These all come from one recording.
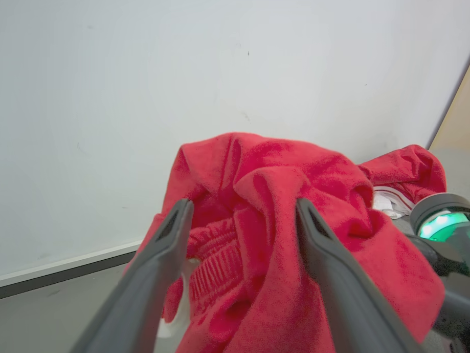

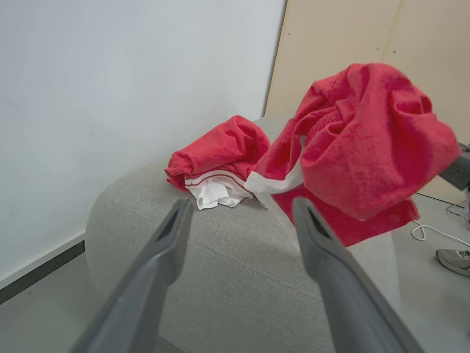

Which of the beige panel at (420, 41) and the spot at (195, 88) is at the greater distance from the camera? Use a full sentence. Of the beige panel at (420, 41) and the spot at (195, 88), the more remote from the camera is the beige panel at (420, 41).
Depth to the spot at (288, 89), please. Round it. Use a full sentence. The distance between the lens and the spot at (288, 89) is 142 cm.
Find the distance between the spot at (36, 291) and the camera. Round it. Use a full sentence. The camera sees the spot at (36, 291) at a depth of 57 cm.
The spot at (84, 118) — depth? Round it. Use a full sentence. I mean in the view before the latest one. The camera's distance to the spot at (84, 118) comes out to 49 cm.
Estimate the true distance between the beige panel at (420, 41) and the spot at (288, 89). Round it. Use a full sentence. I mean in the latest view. The 3D distance between the beige panel at (420, 41) and the spot at (288, 89) comes to 64 cm.
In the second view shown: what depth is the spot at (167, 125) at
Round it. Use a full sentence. Relative to the camera, the spot at (167, 125) sits at a depth of 85 cm.
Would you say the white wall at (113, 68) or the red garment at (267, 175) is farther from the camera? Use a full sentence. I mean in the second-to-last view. Given the white wall at (113, 68) and the red garment at (267, 175), the farther one from the lens is the white wall.
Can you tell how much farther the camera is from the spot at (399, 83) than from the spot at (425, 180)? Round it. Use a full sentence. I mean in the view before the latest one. Measured from the camera, the spot at (399, 83) sits behind the spot at (425, 180) by 54 cm.
